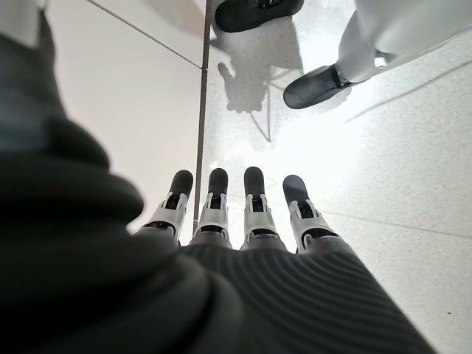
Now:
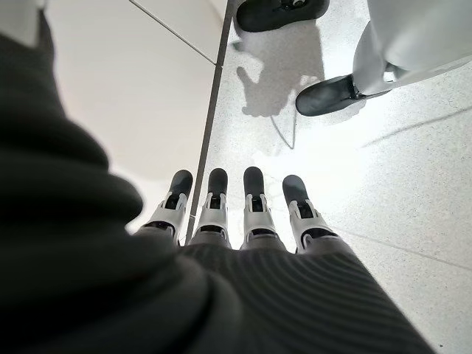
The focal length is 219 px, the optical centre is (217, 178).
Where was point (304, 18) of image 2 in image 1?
[282, 15]
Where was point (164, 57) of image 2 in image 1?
[153, 67]
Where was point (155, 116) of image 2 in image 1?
[151, 126]
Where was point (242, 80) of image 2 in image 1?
[228, 80]
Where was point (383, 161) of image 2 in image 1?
[373, 144]
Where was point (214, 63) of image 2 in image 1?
[200, 67]
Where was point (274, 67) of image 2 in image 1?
[259, 65]
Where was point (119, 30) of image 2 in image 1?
[109, 46]
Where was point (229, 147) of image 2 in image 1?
[224, 148]
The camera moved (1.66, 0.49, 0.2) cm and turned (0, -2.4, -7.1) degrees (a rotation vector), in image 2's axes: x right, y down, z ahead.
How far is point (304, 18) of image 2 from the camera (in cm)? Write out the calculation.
Match in image 1: (282, 15)
Lens distortion: small
Without the rotation = (282, 15) rotated by (0, 2.4, 7.1) degrees = (312, 22)
Disparity in x = 312 - 304 = 8 px, too small to triangulate
Depth by eye: about 42.1 cm
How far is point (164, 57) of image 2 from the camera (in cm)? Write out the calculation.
Match in image 1: (153, 67)
Lens distortion: small
Without the rotation = (153, 67) rotated by (0, 2.4, 7.1) degrees = (177, 62)
Disparity in x = 177 - 164 = 13 px
Pixels from centre = 177 - 217 = -40 px
Depth = (focal length * move right - pixels from centre * move ahead) / disparity = (219 * 1.66 - (-40) * 0.2) / 13 = (363.54 - (-8)) / 13 = 371.54 / 13 = 28.6 cm
